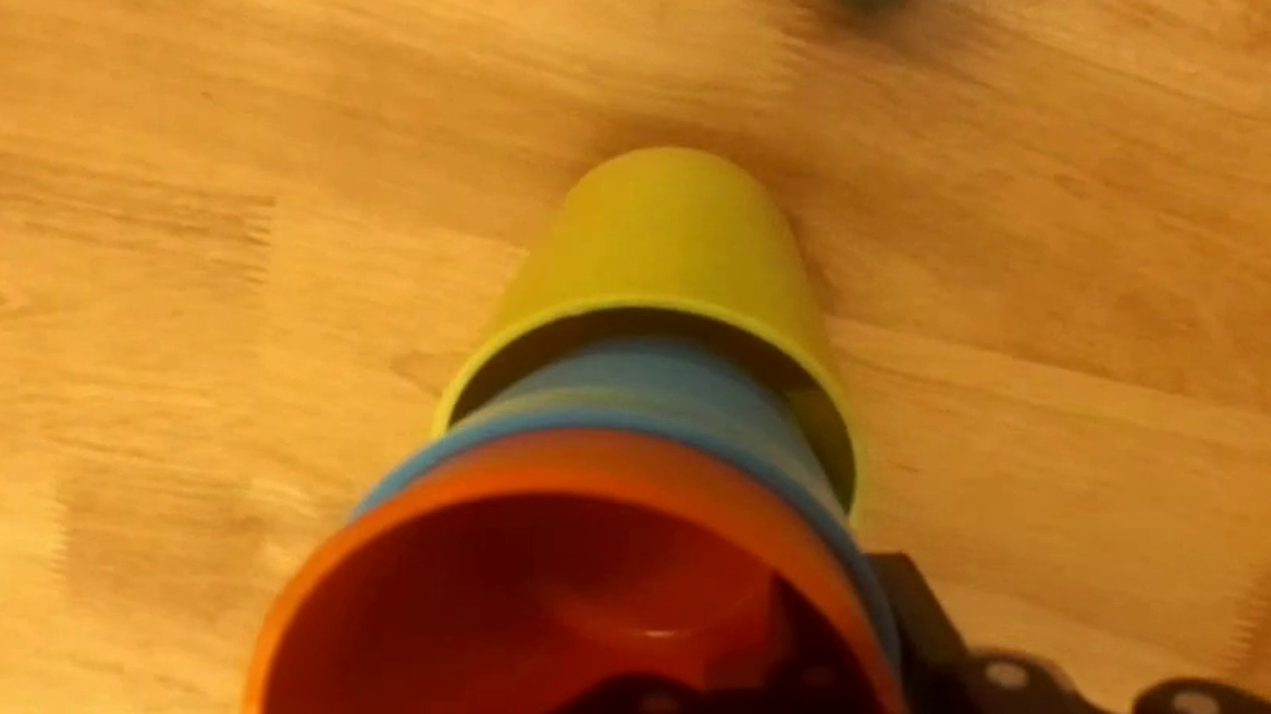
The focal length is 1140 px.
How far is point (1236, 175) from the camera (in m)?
0.256
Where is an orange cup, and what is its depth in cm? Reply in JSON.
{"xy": [577, 562], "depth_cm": 20.0}
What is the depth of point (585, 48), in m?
0.255
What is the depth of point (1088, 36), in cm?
24.6
